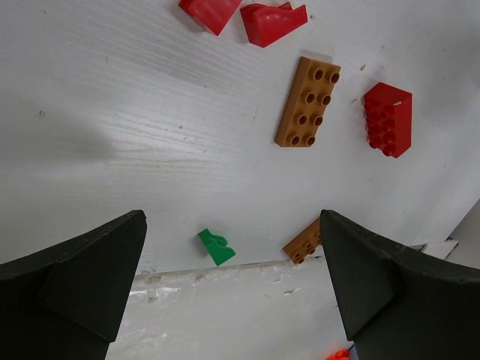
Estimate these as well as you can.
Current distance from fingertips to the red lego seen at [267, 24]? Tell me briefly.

Around 10.4 centimeters, I'd say.

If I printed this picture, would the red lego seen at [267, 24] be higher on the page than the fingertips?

Yep.

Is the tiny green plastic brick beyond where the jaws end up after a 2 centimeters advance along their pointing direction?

Yep

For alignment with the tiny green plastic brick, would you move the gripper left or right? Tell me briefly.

From what I can see, left.

